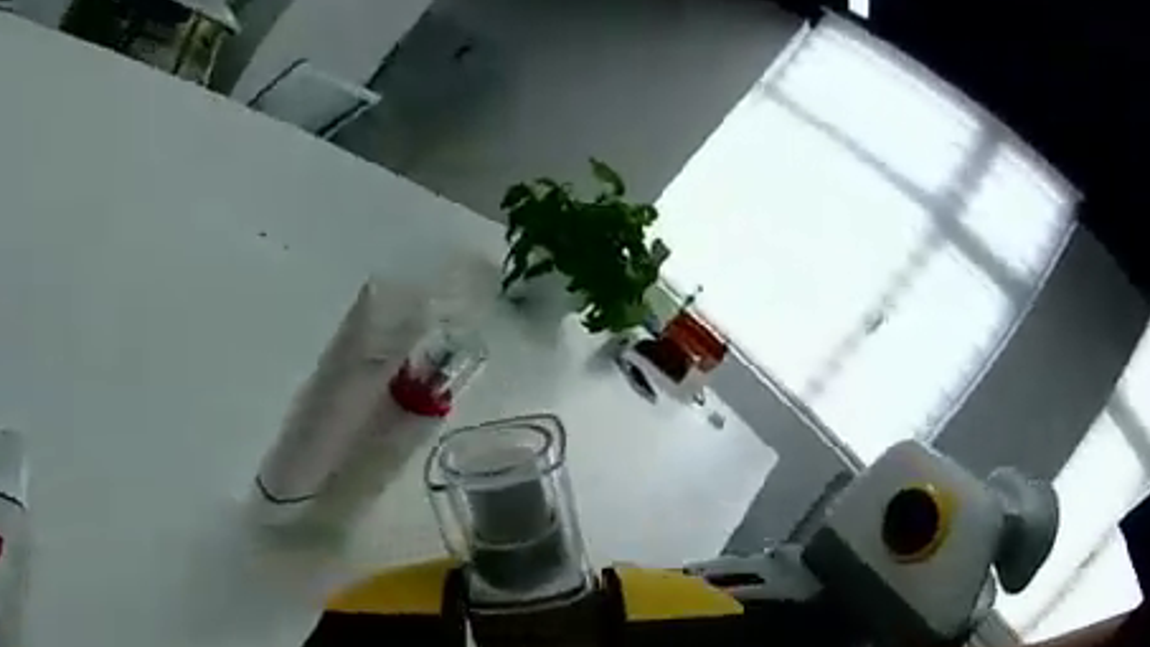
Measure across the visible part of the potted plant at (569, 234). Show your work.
True size ≈ 35.5 cm
Opposite edges: (501, 202), (655, 274)
Size in the image = √((655 − 501)² + (274 − 202)²) = 170 px
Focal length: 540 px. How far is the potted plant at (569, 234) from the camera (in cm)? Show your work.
Distance from the camera = focal length × true size ÷ size in the image = 540 × 35.5 ÷ 170 = 112.8 cm
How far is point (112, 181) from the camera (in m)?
0.436
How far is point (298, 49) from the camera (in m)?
2.389
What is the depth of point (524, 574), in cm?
9.9
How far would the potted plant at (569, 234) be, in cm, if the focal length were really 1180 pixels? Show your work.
Distance from the camera = focal length × true size ÷ size in the image = 1180 × 35.5 ÷ 170 = 246.4 cm
